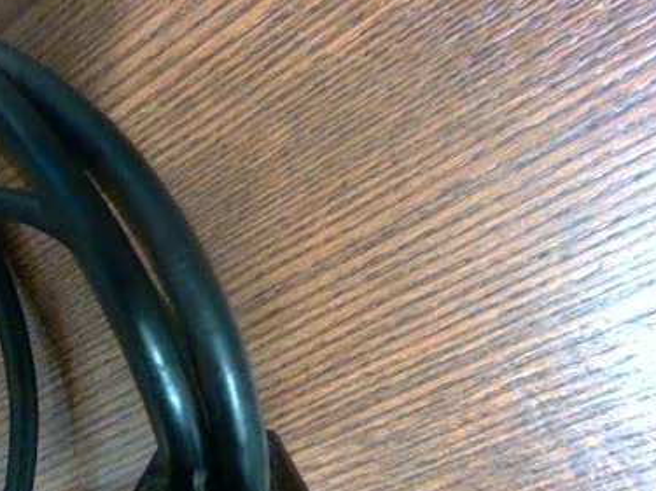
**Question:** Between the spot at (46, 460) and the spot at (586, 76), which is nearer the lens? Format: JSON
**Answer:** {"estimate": "spot at (586, 76)"}

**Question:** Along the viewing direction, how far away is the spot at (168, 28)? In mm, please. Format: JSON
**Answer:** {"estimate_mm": 103}

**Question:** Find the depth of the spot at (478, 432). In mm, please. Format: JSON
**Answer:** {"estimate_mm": 111}

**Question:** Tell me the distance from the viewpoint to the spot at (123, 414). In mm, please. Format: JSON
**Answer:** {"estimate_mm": 117}

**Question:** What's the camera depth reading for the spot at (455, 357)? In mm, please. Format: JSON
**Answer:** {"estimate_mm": 109}

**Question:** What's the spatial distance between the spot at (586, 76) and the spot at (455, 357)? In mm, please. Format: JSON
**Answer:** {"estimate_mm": 52}

